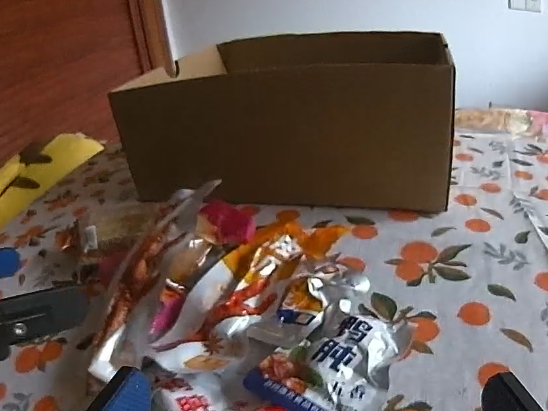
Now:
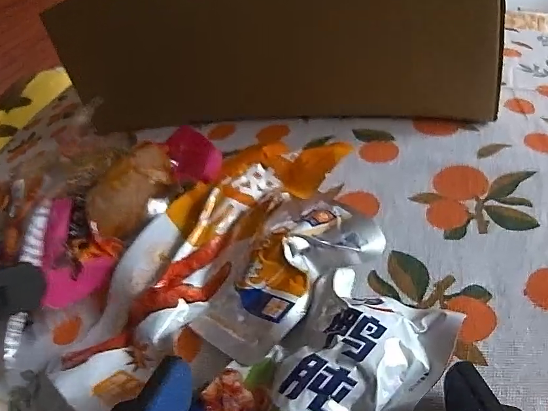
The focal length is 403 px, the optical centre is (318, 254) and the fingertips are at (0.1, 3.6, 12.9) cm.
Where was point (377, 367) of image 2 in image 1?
[368, 346]
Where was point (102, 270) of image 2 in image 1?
[178, 296]
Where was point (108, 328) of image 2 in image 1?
[183, 331]
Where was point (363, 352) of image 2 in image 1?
[360, 338]
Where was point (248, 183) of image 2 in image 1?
[280, 247]
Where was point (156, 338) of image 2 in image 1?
[229, 334]
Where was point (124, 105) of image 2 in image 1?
[168, 184]
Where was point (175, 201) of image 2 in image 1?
[227, 255]
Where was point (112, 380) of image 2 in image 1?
[196, 359]
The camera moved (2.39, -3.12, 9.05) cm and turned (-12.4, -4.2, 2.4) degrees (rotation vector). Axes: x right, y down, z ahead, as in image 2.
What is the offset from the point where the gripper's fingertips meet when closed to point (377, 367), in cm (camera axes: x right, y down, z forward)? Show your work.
In image 1: (368, 346)
Lens distortion: small
Without the rotation = (368, 346) rotated by (12.4, 4.2, -2.4) degrees = (399, 255)
Disparity in y = 255 - 367 = -112 px
Pixels from centre = 255 - 254 = 1 px
Depth = (focal length * move down - pixels from centre * move ahead) / disparity = (403 * (-3.12) - 1 * 9.05) / (-112) = (-1257.36 - 9.05) / (-112) = -1266.41 / (-112) = 11.3 cm
Right of the camera = (x - centre x) * depth / focal length = (377 - 318) * 11.3 / 403 = 1.7 cm
Down from the camera = (y - centre y) * depth / focal length = (367 - 254) * 11.3 / 403 = 3.2 cm
Offset = (right, down, depth) - fingertips = (1.7, 3.2, 11.3) - (0.1, 3.6, 12.9) = (1.6, -0.4, -1.6) cm
Would closing now pinch that exact spot? yes
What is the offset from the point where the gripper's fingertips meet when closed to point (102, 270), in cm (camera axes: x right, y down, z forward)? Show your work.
In image 1: (178, 296)
Lens distortion: too large to triangulate
Depth ≈ 17.1 cm
Right of the camera ≈ -10.1 cm
Down from the camera ≈ 0.8 cm
Offset = (right, down, depth) - fingertips = (-10.1, 0.8, 17.1) - (0.1, 3.6, 12.9) = (-10.2, -2.8, 4.2) cm
Would closing now pinch that exact spot? no
